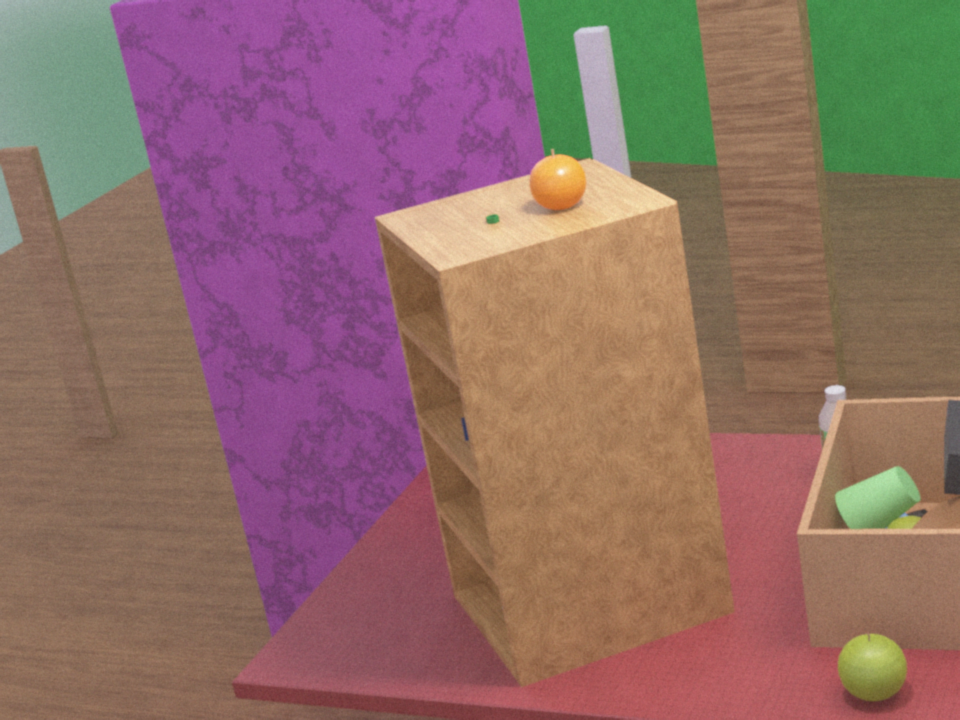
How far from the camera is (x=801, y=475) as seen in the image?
2.73 m

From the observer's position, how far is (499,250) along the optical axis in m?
2.12

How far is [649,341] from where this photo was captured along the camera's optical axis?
221.4 cm

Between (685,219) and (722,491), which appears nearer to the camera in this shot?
(722,491)

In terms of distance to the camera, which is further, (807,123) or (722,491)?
(807,123)

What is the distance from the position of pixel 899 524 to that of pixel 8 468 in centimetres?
336.0

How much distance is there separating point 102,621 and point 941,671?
2451mm

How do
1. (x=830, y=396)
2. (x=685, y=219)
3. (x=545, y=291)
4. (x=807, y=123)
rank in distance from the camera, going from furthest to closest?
(x=685, y=219)
(x=807, y=123)
(x=830, y=396)
(x=545, y=291)

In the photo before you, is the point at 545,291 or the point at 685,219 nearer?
the point at 545,291

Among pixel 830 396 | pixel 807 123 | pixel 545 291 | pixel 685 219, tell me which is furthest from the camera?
pixel 685 219

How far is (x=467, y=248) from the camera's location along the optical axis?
7.060 feet

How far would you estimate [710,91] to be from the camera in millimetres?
4347

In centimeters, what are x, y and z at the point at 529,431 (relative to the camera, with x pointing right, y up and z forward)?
(6.3, -9.1, 219.6)

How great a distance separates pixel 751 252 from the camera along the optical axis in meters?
4.49

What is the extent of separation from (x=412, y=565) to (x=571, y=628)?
43.7 cm

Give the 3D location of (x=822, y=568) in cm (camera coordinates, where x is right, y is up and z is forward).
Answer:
(44.0, -26.8, 222.3)

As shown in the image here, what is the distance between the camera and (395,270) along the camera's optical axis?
2.36 meters

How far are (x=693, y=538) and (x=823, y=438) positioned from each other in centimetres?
43.4

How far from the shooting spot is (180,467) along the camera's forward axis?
15.997 ft

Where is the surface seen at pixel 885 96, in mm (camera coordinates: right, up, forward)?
(1417, 921, 6041)

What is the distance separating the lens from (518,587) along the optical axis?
7.419 ft

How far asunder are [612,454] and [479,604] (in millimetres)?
383

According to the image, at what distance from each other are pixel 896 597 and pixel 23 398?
3965 mm
